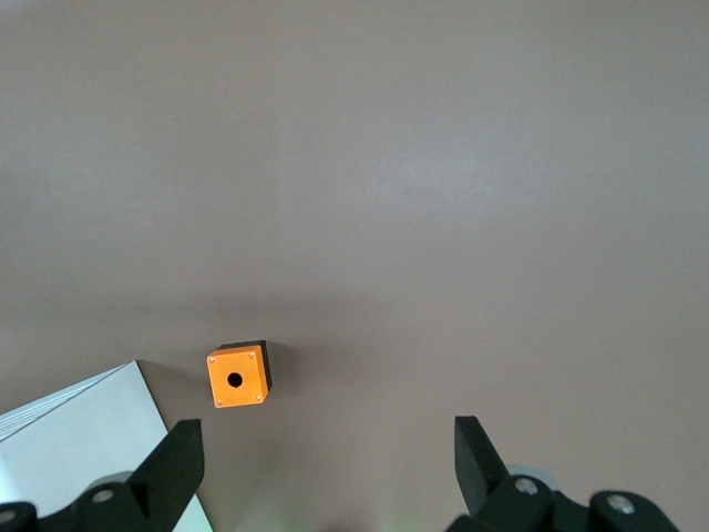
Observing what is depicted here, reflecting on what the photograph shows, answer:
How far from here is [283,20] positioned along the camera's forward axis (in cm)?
61.5

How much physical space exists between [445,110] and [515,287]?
0.283 m

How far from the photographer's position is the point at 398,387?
0.670m

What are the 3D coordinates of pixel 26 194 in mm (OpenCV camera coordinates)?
(-509, -113, 653)

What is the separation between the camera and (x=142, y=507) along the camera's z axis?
0.366 ft

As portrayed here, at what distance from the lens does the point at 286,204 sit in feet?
2.114

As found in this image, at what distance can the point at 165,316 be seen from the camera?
0.668 m

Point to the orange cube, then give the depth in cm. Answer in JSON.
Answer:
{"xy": [236, 377], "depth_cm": 62.0}

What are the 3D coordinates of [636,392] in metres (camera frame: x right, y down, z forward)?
(0.433, 0.194, 0.659)

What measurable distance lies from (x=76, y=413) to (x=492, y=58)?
72.2 cm

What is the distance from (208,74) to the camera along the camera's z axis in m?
0.627

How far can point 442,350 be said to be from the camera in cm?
66.1

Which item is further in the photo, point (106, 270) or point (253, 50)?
point (106, 270)

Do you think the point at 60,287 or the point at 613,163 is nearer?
the point at 613,163

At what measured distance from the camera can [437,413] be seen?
0.673 metres

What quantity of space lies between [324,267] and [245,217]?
14.1cm

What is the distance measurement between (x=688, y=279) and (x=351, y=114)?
1.839 ft

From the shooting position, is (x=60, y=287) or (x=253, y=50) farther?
(x=60, y=287)
